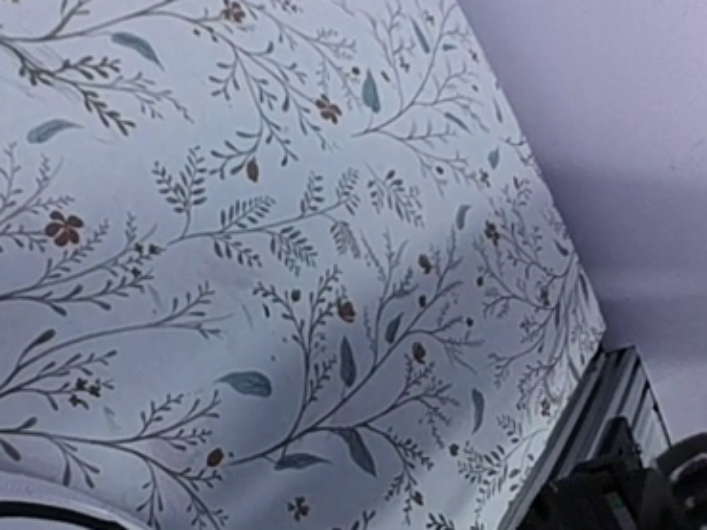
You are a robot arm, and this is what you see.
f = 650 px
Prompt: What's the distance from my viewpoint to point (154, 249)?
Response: Looks like 243 mm.

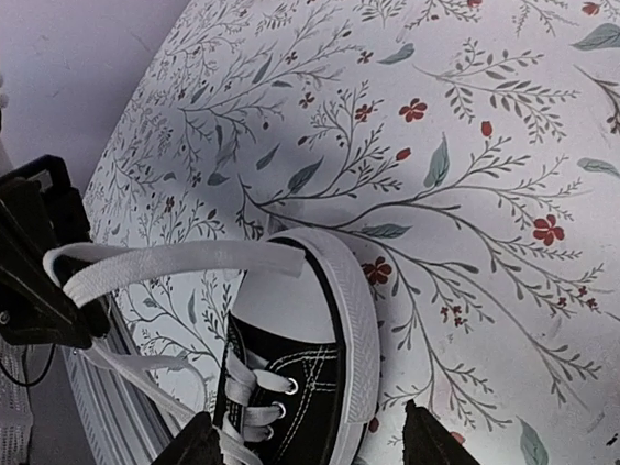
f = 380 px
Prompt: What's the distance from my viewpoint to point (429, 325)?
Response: Looks like 166 mm.

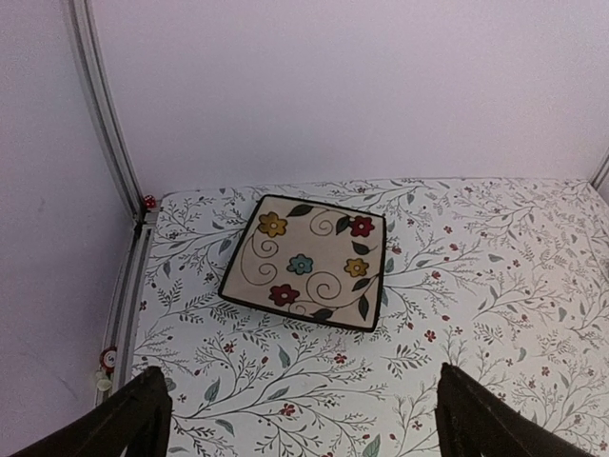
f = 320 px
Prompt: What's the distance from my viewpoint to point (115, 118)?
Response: Looks like 440 mm.

